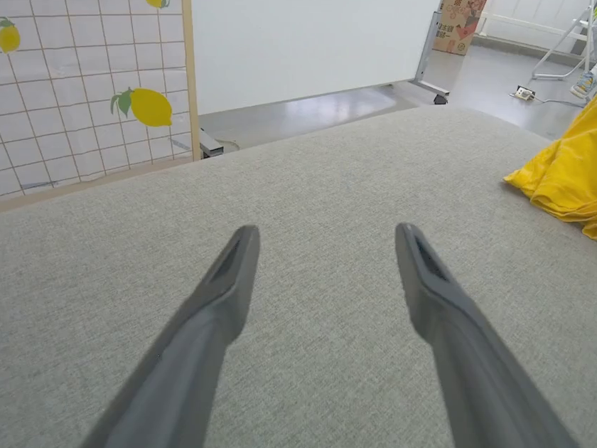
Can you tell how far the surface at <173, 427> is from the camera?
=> The distance between the lens and the surface at <173, 427> is 5.8 centimeters.
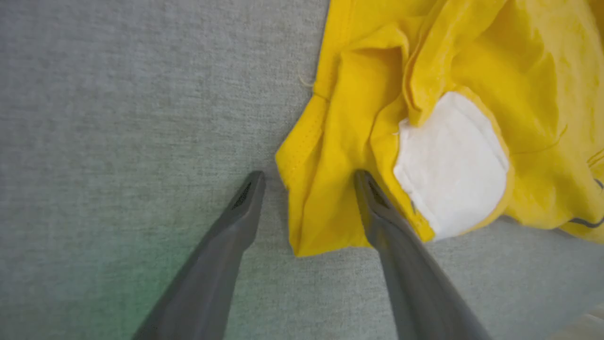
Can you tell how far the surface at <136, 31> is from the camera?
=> The distance between the lens and the surface at <136, 31> is 7.7 centimeters.
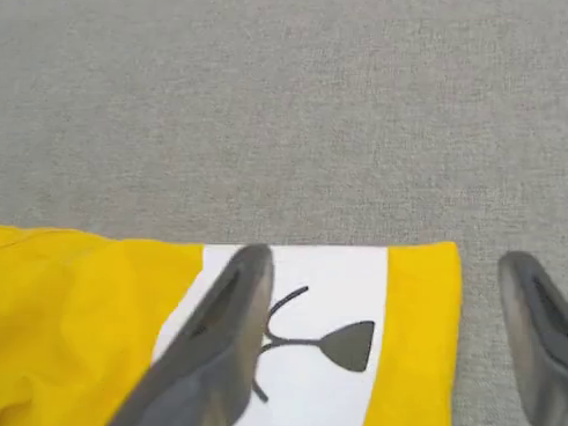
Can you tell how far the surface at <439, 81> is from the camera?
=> The distance between the lens and the surface at <439, 81> is 25.8 centimeters.
